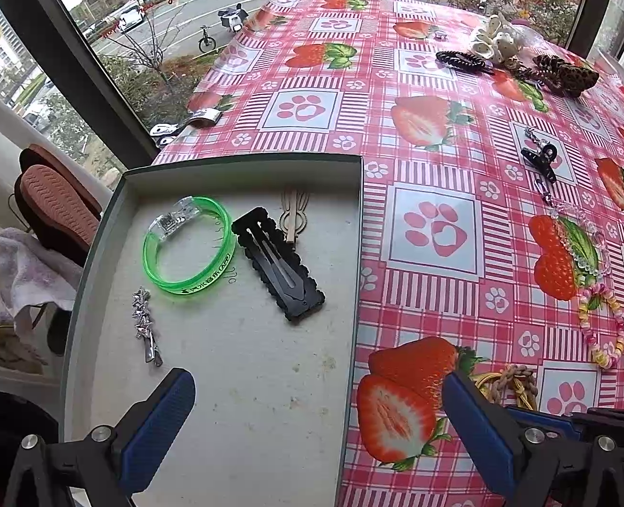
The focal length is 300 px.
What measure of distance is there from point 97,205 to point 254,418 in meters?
0.58

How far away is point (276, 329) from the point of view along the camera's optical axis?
0.18 meters

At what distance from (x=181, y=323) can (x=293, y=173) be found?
136 mm

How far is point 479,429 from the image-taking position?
0.227 feet

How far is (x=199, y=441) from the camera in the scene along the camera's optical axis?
15.7cm

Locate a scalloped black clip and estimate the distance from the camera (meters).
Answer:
[278,264], 0.197 meters

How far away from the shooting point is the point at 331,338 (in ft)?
0.58

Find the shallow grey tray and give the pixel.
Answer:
[242,415]

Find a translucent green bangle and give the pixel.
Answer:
(192,252)

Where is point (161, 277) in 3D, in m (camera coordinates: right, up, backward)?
(-0.118, -0.016, -0.210)

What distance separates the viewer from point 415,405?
158 mm

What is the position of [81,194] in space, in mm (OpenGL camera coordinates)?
(-451, 132, -445)

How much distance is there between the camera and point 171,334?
0.19 meters

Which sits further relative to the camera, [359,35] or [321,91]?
[359,35]

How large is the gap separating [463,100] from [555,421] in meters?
0.30

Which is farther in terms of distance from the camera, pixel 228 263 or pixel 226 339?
pixel 228 263

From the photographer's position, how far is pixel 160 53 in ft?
7.35

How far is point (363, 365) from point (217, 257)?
118 millimetres

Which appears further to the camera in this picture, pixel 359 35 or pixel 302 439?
pixel 359 35

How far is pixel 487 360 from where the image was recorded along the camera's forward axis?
161 mm
